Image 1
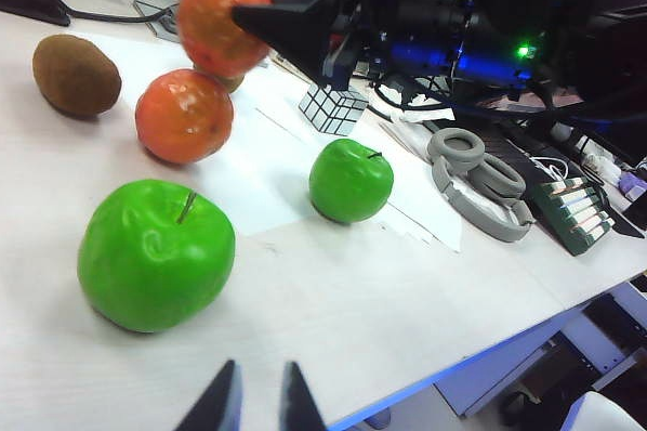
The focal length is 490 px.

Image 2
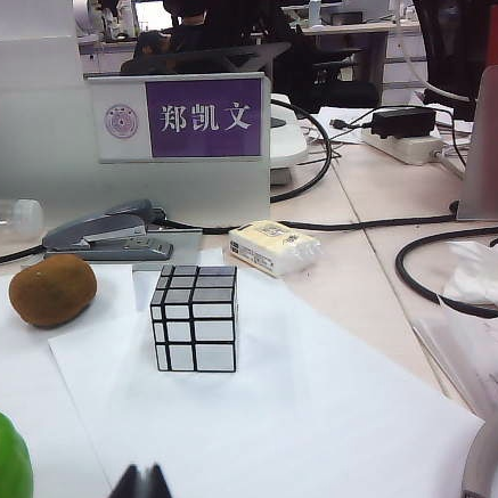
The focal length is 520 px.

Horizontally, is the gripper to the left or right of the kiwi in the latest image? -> right
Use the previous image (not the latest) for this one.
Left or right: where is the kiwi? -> left
